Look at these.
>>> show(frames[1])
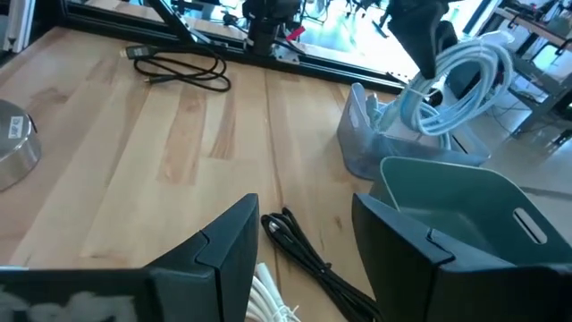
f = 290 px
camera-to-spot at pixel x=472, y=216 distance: 41 centimeters
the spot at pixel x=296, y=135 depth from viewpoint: 46 centimeters
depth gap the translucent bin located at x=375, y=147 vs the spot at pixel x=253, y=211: 31 centimeters
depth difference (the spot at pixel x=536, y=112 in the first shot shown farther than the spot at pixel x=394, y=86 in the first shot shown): 199 centimeters
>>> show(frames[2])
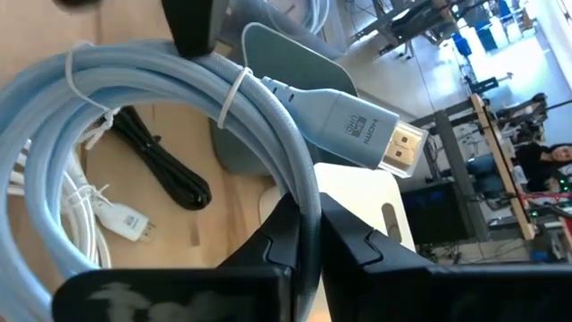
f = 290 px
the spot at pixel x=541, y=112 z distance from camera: 270 centimeters
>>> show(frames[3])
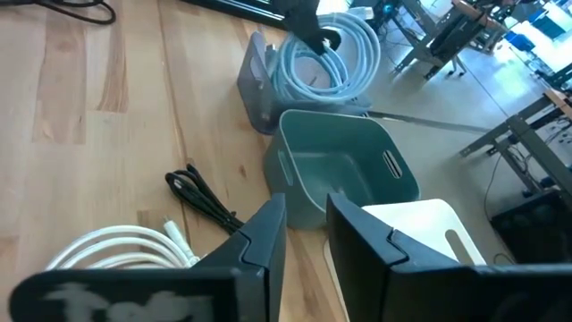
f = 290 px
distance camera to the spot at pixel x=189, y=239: 30 centimeters
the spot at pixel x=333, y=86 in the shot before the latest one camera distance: 41 centimeters
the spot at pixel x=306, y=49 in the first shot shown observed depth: 67 centimeters
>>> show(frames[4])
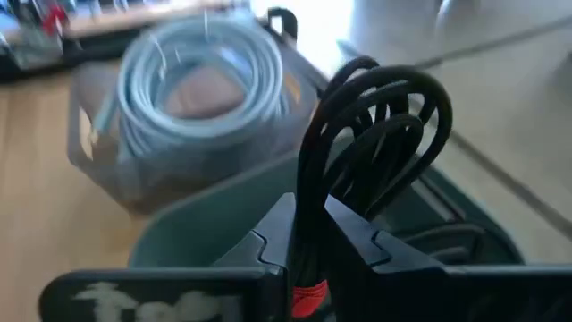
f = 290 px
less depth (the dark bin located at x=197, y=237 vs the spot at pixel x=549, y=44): the dark bin located at x=197, y=237
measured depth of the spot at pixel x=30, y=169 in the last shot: 30 centimeters
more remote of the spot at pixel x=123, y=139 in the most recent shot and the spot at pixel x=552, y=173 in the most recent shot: the spot at pixel x=552, y=173 in the most recent shot
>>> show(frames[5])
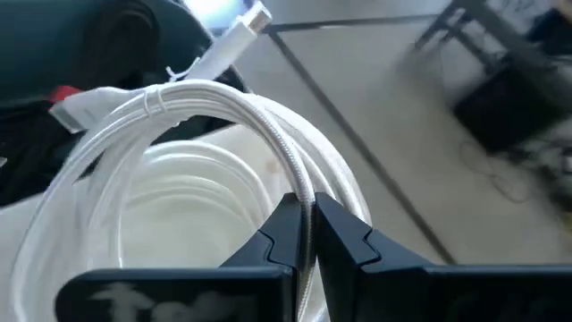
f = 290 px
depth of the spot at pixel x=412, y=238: 146 centimeters
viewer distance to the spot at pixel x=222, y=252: 18 centimeters
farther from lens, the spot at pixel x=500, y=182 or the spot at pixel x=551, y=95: the spot at pixel x=500, y=182
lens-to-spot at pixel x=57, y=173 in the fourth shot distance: 29 centimeters
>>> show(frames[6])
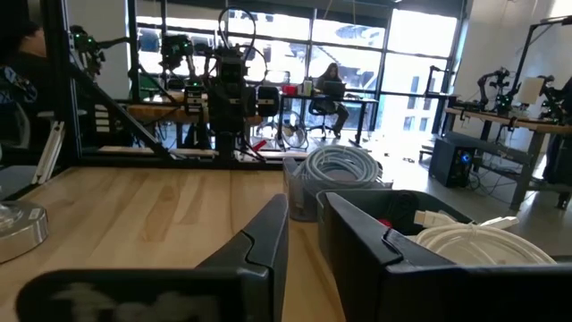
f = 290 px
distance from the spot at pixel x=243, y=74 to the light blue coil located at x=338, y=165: 27 centimeters
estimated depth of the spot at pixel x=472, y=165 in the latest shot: 320 centimeters
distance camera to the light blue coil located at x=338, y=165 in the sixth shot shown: 60 centimeters
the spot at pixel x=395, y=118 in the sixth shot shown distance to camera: 438 centimeters
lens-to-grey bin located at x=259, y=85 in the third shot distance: 42 centimeters
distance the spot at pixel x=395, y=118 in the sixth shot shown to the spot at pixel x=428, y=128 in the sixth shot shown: 56 centimeters
